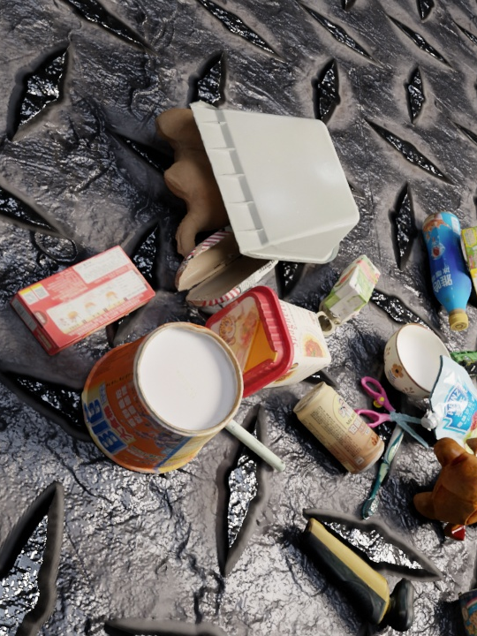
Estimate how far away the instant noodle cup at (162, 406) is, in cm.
85.3
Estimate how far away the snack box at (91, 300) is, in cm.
91.1
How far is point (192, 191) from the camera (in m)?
1.046
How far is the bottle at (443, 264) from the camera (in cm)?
136.1
